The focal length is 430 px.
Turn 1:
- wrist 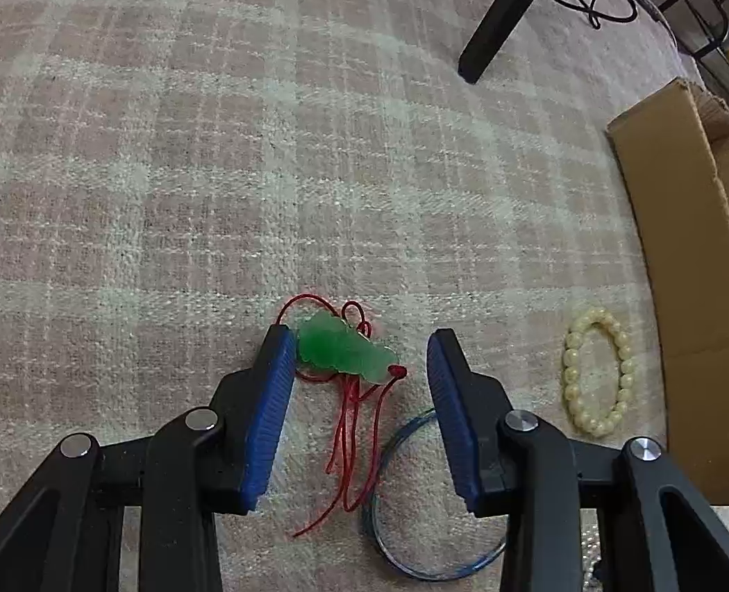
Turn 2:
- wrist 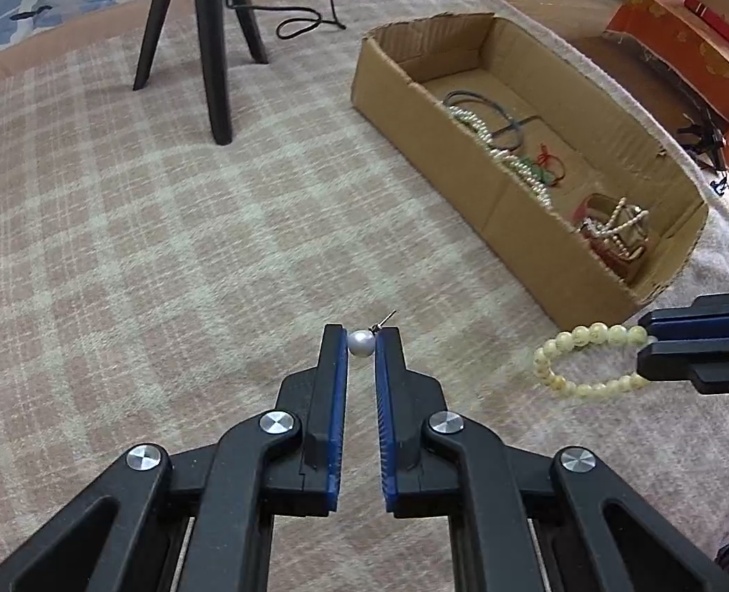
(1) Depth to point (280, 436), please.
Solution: 8.0 cm
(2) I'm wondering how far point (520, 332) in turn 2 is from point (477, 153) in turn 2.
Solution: 10.7 cm
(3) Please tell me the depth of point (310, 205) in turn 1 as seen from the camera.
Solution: 13.6 cm
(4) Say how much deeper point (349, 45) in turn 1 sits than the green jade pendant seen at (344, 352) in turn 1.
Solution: 3.2 cm
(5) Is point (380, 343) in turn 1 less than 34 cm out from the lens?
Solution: Yes
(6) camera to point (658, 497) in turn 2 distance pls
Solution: 20.3 cm
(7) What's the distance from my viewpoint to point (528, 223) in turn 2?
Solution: 22.2 cm
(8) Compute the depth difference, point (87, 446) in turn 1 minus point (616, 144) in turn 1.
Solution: -15.0 cm
